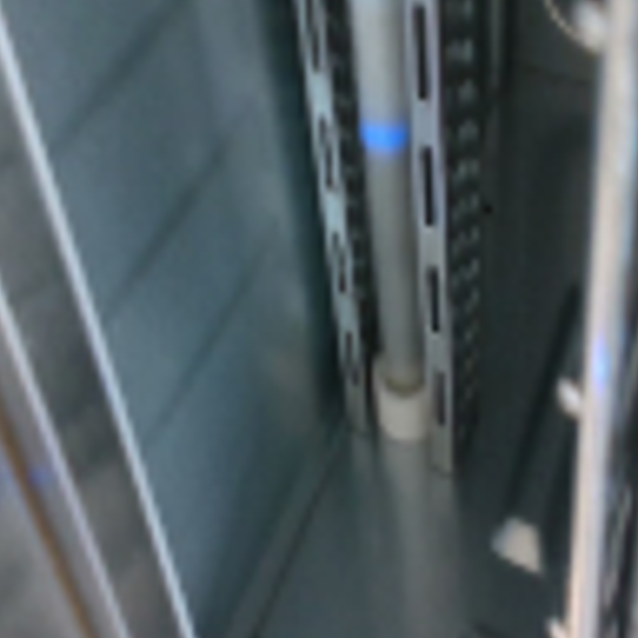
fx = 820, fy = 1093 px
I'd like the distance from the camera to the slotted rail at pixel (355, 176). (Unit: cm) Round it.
18 cm
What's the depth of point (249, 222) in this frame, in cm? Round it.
17 cm
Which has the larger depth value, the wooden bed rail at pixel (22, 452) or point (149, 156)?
I can't tell, because I don't see any wooden bed rail.
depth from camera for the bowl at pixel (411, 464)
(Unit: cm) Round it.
I can't answer that: there isn't a bowl in the photo.
